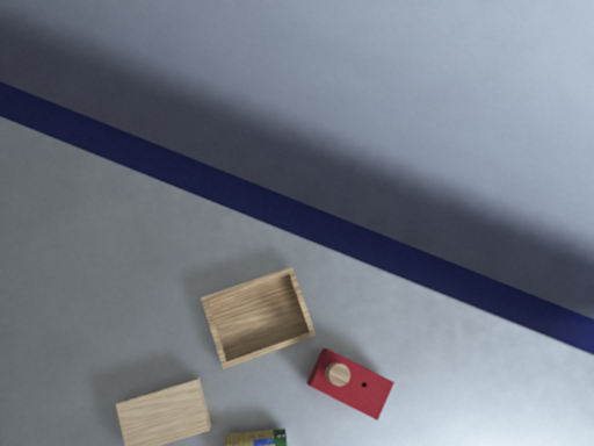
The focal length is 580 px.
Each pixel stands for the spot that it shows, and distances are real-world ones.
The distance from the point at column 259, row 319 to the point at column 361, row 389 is 0.105 m.
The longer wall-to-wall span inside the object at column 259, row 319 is 0.073 m.
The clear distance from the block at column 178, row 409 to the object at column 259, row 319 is 0.023 m.
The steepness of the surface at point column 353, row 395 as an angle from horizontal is 0 deg.
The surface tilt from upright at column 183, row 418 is 90 deg.
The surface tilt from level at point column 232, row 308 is 0 deg.
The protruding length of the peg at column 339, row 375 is 0.025 m.
